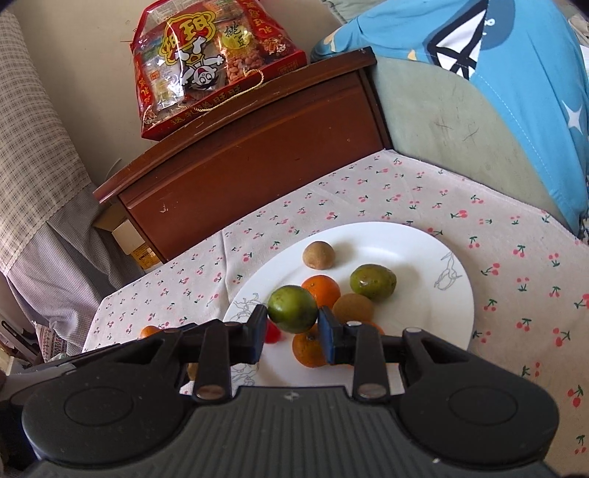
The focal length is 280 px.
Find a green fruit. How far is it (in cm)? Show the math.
Pixel: (291, 304)
Edge pixels: (274, 291), (311, 327)
Apparent size = √((311 - 274)² + (327 - 291)²) = 52 px
Physical size ≈ 2.7 cm
Distance = focal length · physical size / apparent size = 280 · 2.7 / 52 = 14.5 cm
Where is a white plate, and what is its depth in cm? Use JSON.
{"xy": [432, 298], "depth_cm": 17.4}
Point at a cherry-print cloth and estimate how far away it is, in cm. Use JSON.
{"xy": [526, 267], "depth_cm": 15.2}
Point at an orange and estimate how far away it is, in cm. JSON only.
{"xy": [324, 289], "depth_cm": 20.3}
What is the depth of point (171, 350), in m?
0.074
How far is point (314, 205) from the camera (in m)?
0.352
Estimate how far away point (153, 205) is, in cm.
40.5
